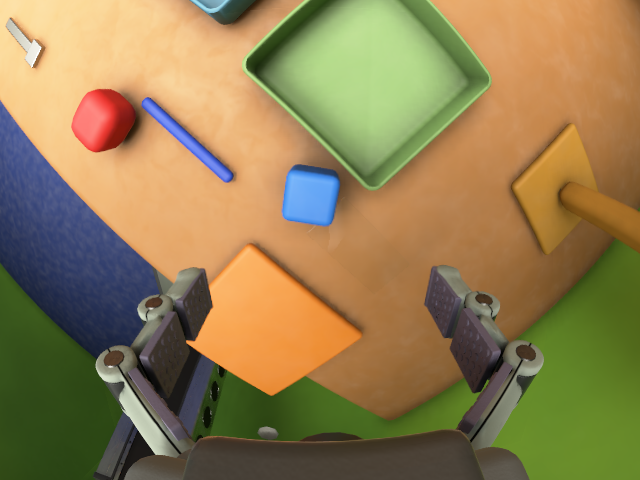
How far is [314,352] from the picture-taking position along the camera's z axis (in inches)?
15.51

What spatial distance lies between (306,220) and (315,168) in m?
0.054

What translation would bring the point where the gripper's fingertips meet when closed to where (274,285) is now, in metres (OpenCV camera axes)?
(-0.053, 0.032, 0.209)

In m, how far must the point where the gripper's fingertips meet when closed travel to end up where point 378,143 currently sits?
0.205

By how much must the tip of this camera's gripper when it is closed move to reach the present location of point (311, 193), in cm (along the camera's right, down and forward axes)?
(-0.7, -6.4, 12.6)

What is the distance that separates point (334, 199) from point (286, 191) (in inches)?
1.74

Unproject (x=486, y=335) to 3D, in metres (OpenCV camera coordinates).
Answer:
(0.057, 0.033, 0.087)

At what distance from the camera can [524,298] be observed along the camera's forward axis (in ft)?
1.273

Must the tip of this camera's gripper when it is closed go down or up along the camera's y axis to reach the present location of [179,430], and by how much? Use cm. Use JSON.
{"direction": "down", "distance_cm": 2.6}

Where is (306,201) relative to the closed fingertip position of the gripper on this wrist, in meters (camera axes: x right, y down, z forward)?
(-0.012, -0.057, 0.129)

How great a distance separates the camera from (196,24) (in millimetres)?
235

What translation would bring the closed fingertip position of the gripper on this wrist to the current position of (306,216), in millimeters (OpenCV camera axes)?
(-12, -44, 135)

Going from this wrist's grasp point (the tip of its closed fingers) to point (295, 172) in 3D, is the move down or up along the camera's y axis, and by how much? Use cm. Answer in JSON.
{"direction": "up", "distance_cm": 8.3}

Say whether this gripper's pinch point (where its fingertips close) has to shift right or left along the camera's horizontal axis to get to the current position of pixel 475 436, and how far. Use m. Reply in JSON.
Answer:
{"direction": "right", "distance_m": 0.041}

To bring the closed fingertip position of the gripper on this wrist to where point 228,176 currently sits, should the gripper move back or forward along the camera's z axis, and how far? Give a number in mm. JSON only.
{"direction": "forward", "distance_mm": 157}

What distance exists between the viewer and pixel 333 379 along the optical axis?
44.1cm

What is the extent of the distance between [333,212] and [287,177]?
0.175ft

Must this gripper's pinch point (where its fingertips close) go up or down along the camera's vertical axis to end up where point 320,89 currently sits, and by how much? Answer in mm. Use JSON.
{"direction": "up", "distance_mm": 171}

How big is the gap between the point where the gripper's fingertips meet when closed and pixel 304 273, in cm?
22.1

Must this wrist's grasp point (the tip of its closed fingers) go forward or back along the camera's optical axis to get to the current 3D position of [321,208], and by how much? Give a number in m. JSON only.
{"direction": "forward", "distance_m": 0.132}
